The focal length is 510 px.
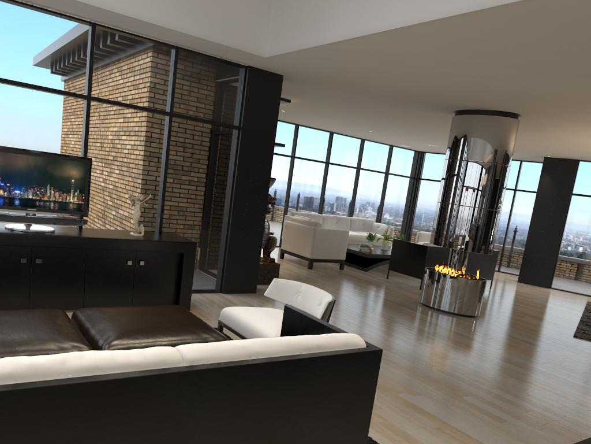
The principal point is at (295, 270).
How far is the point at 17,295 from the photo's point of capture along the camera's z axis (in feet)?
14.8

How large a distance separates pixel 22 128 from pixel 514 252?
11.1 meters

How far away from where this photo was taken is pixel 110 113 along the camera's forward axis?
5.27 m

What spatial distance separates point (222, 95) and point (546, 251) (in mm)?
8151

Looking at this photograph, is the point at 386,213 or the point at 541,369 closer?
the point at 541,369

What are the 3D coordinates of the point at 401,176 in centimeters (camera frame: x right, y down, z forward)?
(277, -246, 1331)

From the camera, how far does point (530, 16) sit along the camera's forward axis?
10.8 feet

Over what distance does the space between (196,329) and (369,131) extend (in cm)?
835

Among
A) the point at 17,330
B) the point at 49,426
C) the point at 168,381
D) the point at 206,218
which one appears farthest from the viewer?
the point at 206,218

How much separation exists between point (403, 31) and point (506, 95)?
2.23 metres

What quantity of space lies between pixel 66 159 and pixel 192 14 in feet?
6.01

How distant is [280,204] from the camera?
11.4m

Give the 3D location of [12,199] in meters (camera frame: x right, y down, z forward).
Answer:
(-2.50, -0.63, 4.51)

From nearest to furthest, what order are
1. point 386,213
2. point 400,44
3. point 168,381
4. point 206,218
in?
point 168,381 → point 400,44 → point 206,218 → point 386,213

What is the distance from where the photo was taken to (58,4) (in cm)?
451

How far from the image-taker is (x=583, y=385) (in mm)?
4757

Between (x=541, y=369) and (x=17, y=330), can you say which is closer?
(x=17, y=330)

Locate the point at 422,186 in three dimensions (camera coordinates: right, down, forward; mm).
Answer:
(3404, -2255, 13628)

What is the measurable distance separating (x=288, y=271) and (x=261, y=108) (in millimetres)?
3188

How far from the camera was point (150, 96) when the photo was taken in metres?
5.46

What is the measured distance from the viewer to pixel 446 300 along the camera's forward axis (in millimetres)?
7041

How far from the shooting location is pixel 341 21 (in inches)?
174

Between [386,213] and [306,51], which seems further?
[386,213]
